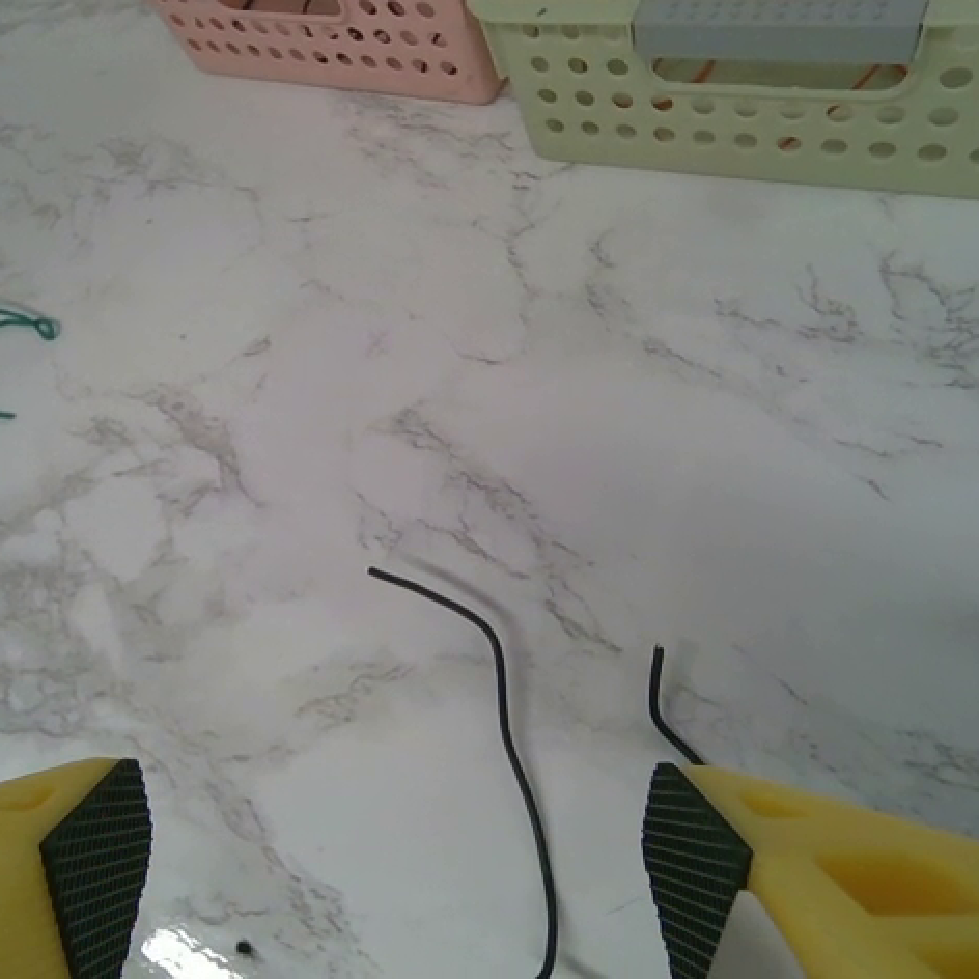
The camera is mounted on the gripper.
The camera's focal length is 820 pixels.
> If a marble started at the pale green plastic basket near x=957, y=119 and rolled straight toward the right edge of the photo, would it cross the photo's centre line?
no
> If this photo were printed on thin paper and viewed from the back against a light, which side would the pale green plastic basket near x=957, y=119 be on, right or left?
left
